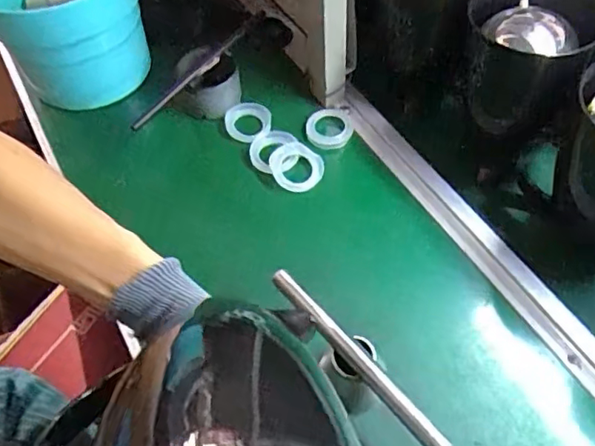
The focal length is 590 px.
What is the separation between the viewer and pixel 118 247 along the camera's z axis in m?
0.419

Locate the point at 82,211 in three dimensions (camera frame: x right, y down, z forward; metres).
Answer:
(-0.152, -0.009, 0.430)

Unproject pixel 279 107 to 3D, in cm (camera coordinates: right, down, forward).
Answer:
(-2.3, -15.3, 77.5)

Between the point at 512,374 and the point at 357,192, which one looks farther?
the point at 357,192

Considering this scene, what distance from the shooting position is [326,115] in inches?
28.79

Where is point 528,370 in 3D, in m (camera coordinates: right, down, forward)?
(0.212, 0.134, 0.540)

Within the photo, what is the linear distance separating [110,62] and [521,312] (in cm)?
56.2

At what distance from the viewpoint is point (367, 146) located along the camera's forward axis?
69.9 cm

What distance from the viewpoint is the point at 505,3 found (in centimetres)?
59.2

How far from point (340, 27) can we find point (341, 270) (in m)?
0.279

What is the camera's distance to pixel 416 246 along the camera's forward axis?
24.88 inches

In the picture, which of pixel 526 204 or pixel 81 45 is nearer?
pixel 526 204

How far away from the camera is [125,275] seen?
41.4 cm

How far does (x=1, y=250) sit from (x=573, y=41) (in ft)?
1.763

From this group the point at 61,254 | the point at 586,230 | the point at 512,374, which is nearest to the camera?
the point at 61,254

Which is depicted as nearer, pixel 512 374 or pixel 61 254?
pixel 61 254

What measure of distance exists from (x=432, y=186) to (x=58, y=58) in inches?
18.83

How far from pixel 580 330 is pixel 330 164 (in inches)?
12.69

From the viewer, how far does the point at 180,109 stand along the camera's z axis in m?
0.737

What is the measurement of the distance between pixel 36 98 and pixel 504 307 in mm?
629

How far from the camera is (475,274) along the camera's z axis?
0.594m

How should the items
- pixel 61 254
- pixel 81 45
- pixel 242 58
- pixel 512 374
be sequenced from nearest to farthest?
pixel 61 254, pixel 512 374, pixel 81 45, pixel 242 58

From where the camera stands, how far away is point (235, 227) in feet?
2.459
